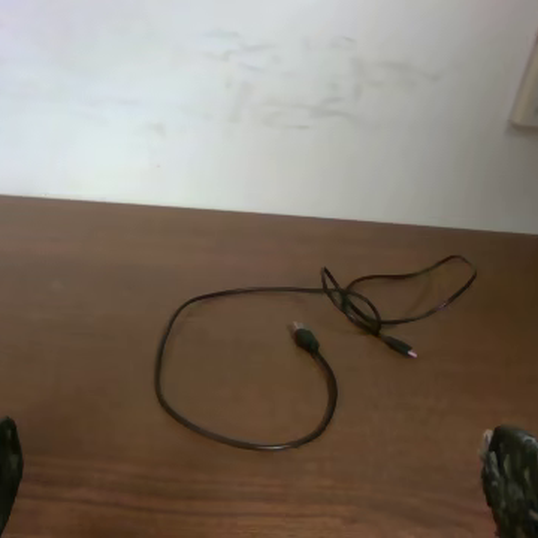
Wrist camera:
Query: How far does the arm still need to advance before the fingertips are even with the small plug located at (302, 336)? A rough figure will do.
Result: 27 cm.
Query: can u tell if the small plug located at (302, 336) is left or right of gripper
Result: Right.
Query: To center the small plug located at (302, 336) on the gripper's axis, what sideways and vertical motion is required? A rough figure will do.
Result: Right by 4 cm, then down by 15 cm.
